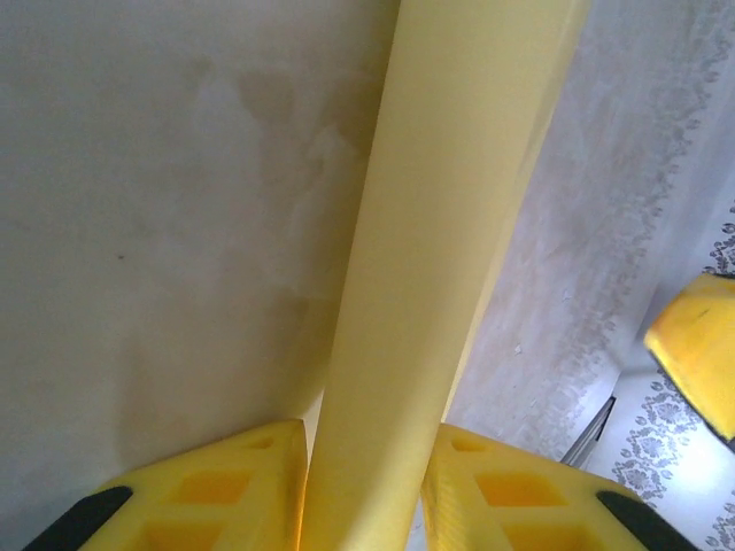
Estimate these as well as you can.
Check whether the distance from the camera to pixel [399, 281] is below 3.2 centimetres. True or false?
False.
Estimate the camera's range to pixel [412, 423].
Approx. 7.3 centimetres.
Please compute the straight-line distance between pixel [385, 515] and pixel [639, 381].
Approx. 72.7 centimetres.
